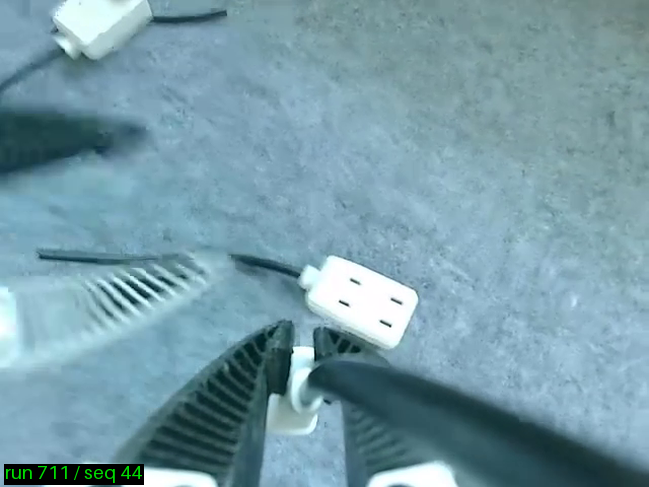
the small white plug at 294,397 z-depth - 12 cm
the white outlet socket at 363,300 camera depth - 22 cm
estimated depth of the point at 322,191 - 25 cm
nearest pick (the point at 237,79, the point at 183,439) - The point at 183,439
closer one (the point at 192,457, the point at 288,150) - The point at 192,457
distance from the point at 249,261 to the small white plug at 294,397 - 13 cm
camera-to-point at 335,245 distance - 25 cm
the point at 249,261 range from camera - 24 cm
